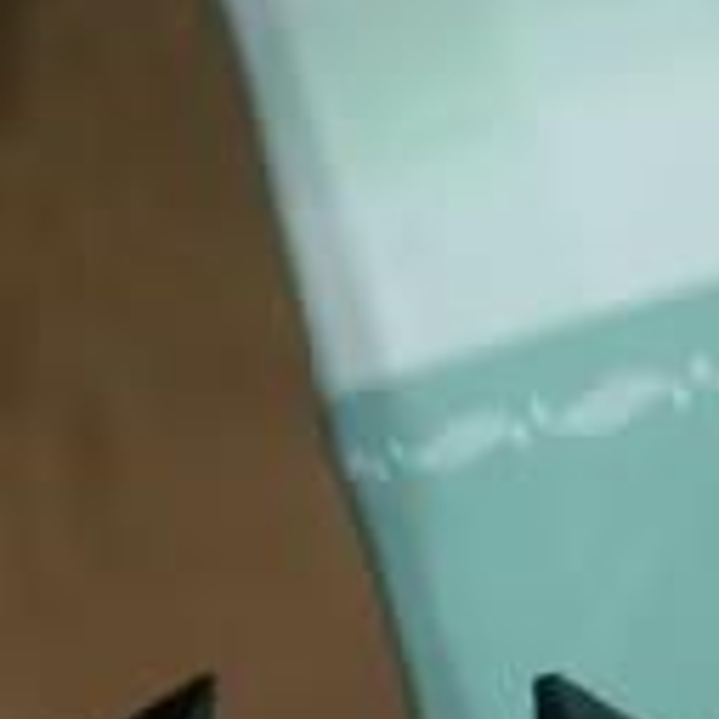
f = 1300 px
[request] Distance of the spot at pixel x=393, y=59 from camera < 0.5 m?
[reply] yes
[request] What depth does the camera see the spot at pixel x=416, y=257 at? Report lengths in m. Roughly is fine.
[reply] 0.29 m
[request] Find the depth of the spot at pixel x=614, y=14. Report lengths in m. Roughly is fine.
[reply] 0.26 m
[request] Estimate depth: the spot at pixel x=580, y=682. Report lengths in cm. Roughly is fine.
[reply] 30 cm
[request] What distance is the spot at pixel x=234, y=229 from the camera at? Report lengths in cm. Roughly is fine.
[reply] 30 cm
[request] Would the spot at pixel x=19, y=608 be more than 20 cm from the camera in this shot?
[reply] yes
